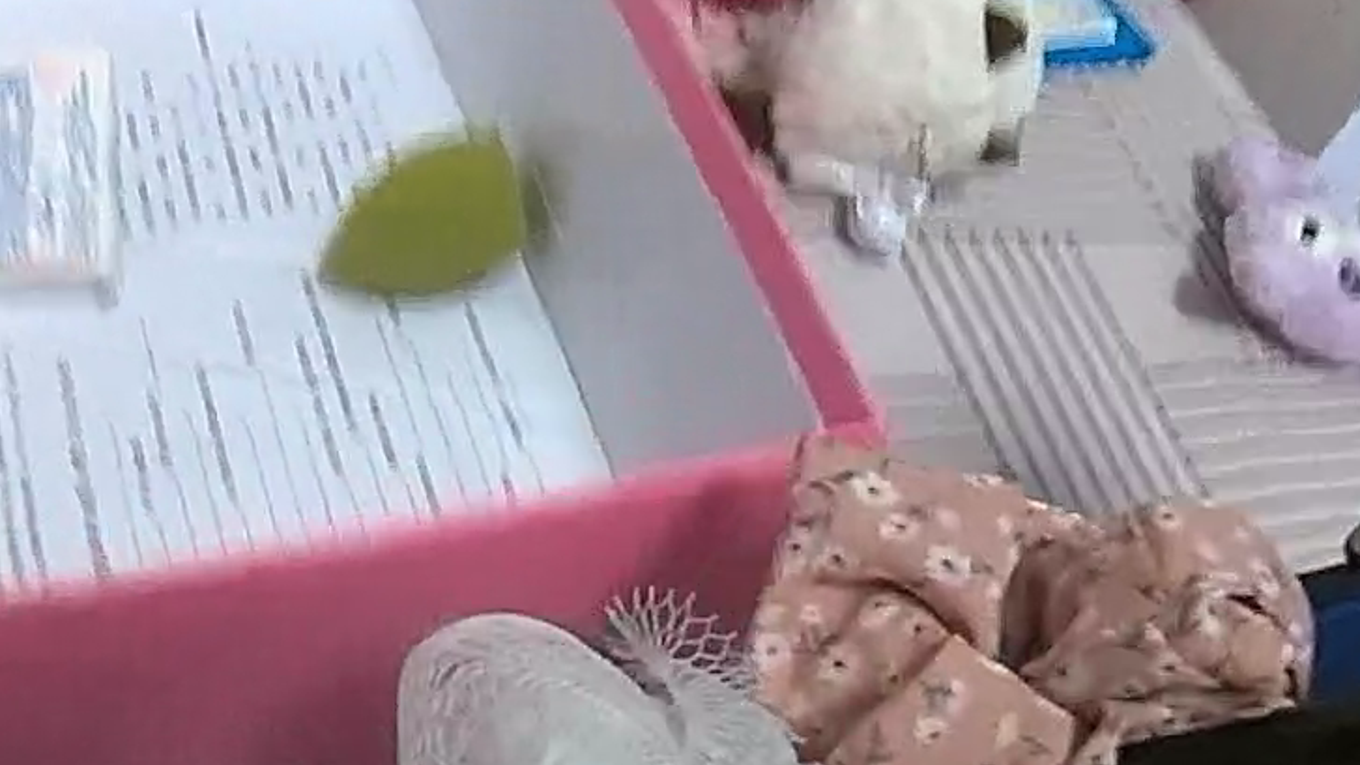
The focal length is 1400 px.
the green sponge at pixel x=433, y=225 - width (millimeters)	52
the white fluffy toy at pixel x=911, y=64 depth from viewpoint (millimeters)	391
